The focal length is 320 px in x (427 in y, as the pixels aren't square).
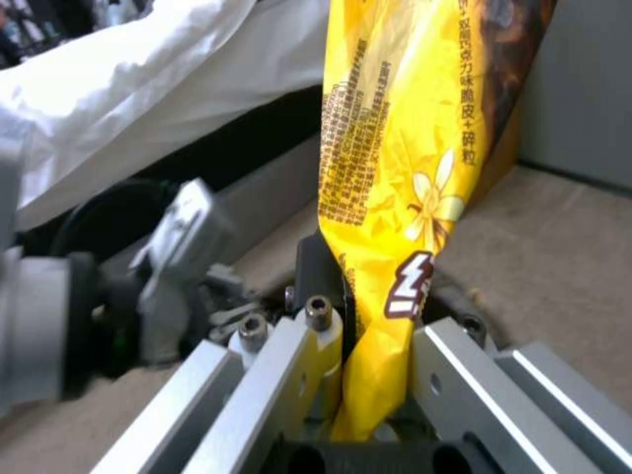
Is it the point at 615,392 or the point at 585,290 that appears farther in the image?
the point at 585,290

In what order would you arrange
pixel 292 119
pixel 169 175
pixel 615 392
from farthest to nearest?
1. pixel 292 119
2. pixel 169 175
3. pixel 615 392

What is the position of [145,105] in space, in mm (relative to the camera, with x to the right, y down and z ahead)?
(-381, -231, 707)

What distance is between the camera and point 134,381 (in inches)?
33.75

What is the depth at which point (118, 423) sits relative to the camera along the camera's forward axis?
778 millimetres

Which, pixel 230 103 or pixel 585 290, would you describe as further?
pixel 230 103

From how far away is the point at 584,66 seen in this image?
761 millimetres

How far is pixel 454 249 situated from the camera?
32.48 inches

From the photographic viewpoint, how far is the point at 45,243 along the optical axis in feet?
2.424

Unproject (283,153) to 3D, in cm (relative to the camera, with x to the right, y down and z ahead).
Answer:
(-10.8, -21.5, 103.6)

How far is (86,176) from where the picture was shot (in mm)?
708

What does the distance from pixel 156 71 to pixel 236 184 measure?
0.326 m

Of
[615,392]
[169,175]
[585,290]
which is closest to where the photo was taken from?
[615,392]

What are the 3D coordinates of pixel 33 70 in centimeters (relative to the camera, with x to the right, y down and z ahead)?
(-60.2, -27.6, 67.2)

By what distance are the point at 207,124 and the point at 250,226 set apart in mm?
287

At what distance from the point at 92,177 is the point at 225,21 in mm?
416

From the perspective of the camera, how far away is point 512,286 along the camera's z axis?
0.701 meters

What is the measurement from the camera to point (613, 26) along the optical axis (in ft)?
2.279

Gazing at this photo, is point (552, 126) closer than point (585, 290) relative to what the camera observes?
No

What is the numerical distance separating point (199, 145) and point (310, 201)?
0.422 meters

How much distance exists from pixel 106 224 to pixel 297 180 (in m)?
0.566

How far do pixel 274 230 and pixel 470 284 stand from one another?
62.9cm

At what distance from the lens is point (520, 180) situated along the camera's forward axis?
92.8 centimetres
